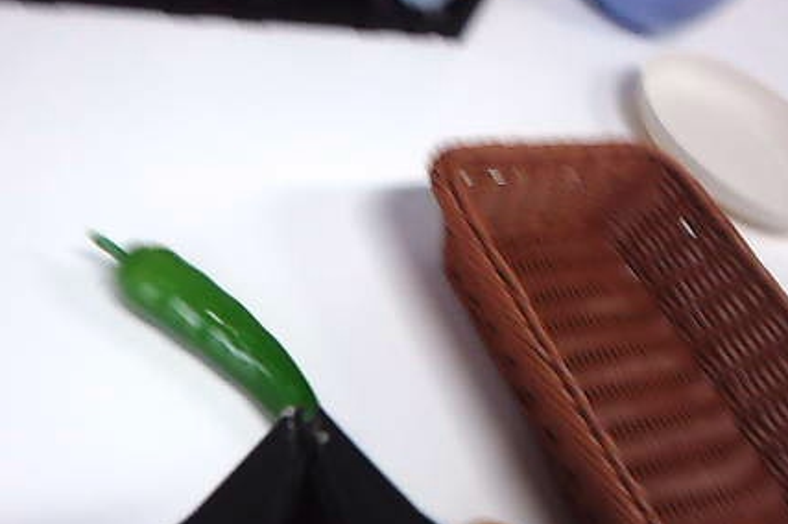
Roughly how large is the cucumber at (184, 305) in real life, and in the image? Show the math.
Physical span ≈ 13.1 cm
Opposite edges: (93, 233), (313, 407)
Apparent span = √((313 − 93)² + (407 − 233)²) = 280 px
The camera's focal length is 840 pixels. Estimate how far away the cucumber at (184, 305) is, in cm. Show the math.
Depth = focal length × physical span / apparent span = 840 × 13.1 / 280 = 39.3 cm
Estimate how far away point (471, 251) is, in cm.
41.0
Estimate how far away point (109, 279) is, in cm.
40.3
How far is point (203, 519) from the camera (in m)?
0.09
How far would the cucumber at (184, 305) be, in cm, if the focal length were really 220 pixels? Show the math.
Depth = focal length × physical span / apparent span = 220 × 13.1 / 280 = 10.3 cm
